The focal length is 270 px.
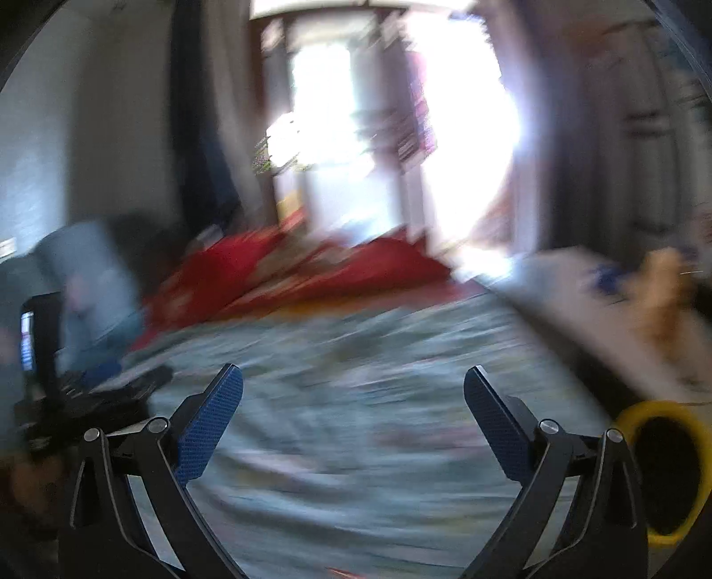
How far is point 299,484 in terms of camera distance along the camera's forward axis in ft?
0.676

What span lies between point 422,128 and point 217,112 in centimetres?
121.5

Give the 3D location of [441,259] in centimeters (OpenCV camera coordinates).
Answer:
(20.4, -7.9, 61.6)

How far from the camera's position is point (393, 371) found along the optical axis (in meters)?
0.344

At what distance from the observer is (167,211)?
1.151 meters

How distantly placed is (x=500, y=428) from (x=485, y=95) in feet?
8.718

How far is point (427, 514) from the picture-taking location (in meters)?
0.165

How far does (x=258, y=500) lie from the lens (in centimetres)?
18.7

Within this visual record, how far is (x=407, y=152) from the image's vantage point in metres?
1.515

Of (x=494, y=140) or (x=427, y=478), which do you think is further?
(x=494, y=140)

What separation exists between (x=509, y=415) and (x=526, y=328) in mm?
381

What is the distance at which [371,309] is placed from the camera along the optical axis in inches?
19.47

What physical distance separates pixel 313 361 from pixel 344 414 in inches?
4.46

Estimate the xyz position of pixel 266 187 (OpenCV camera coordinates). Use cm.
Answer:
(-52.4, -63.1, 149.5)

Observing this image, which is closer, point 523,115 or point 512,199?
point 523,115

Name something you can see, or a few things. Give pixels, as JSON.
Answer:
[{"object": "long pale table", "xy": [592, 321]}, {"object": "blue packet", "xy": [610, 274]}, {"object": "tan paper bag", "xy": [663, 294]}, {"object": "bright window", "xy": [469, 119]}, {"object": "bin", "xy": [663, 463]}]

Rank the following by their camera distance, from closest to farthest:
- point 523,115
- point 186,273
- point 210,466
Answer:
point 210,466
point 186,273
point 523,115

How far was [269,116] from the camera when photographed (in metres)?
1.356
